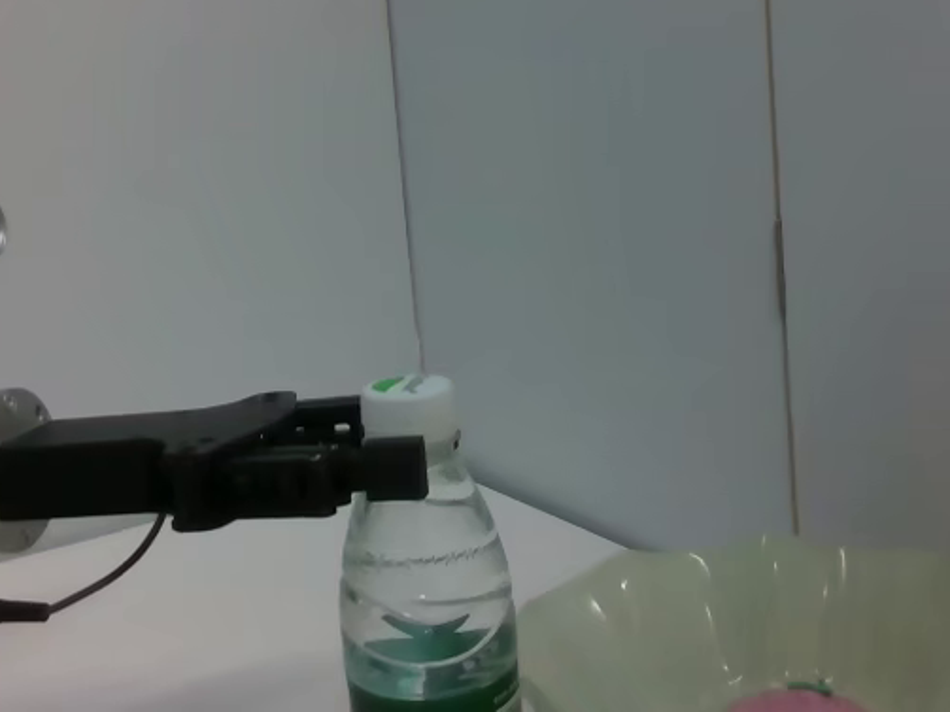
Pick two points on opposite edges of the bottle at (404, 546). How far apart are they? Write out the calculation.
Physical size ≈ 5.4 cm
Endpoints: (343, 550), (502, 540)
Apparent size = √((502 - 343)² + (550 - 540)²) = 159 px
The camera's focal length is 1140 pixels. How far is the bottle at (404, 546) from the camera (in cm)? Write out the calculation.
Distance = focal length × physical size / apparent size = 1140 × 5.4 / 159 = 38.7 cm
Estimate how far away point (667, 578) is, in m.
0.529
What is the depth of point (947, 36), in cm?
46.2
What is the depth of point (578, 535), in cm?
72.6
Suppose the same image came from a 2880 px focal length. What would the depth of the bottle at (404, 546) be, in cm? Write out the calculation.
Distance = focal length × physical size / apparent size = 2880 × 5.4 / 159 = 97.8 cm
